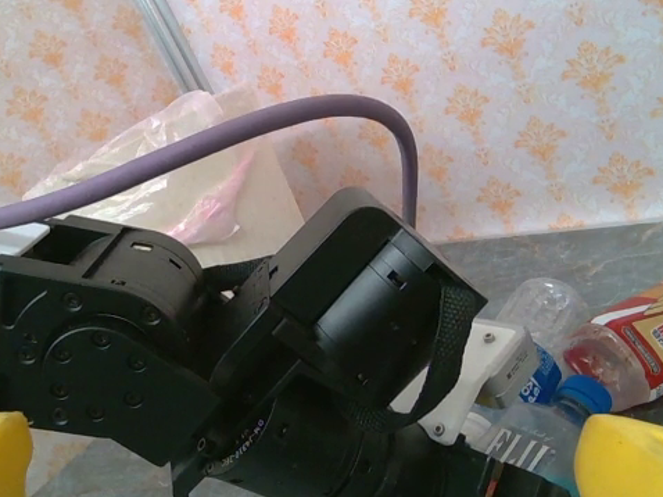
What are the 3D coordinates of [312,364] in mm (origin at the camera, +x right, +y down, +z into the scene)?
(-7, 40, 188)

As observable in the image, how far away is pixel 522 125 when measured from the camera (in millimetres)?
633

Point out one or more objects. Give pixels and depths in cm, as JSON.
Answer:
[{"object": "orange bottle", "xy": [652, 331], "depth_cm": 34.6}, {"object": "bin liner", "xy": [208, 179], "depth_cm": 47.8}]

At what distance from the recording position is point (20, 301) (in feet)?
0.543

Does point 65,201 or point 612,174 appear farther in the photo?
point 612,174

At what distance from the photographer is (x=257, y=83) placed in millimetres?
833

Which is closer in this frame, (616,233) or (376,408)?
(376,408)

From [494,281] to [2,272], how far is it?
511 millimetres

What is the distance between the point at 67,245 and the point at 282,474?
0.389 feet

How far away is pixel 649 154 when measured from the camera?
57.2 cm

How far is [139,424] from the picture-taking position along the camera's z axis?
17.7 centimetres

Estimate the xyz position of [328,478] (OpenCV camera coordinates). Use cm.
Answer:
(-0.2, 8.8, 20.9)

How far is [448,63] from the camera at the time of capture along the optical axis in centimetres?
64.3

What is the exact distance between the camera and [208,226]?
48.3 cm

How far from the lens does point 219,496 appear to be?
47.2 centimetres

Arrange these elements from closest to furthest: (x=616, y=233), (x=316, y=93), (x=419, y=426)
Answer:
(x=419, y=426)
(x=616, y=233)
(x=316, y=93)

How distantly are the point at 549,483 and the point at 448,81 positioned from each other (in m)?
0.511

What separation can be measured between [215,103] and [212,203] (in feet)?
0.288
